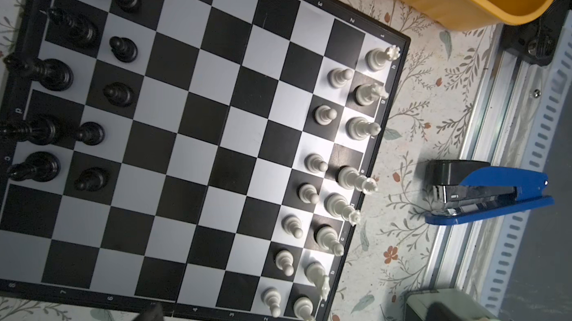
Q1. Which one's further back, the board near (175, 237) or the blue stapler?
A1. The blue stapler, I'd say.

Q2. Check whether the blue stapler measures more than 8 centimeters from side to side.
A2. no

